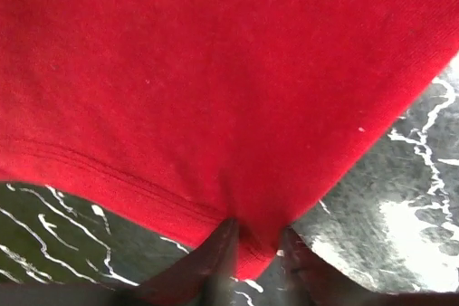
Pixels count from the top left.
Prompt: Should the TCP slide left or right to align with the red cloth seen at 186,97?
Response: left

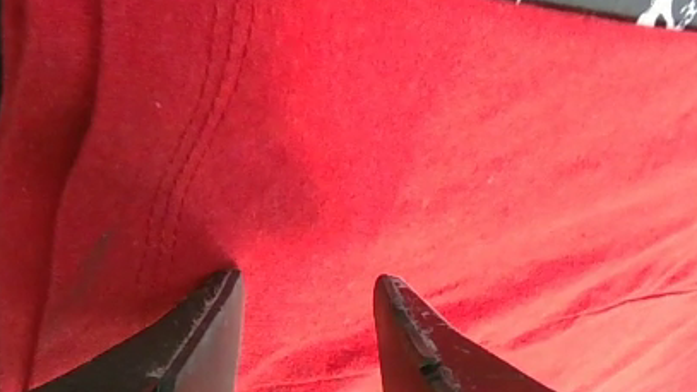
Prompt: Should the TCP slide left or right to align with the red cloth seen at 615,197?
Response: right

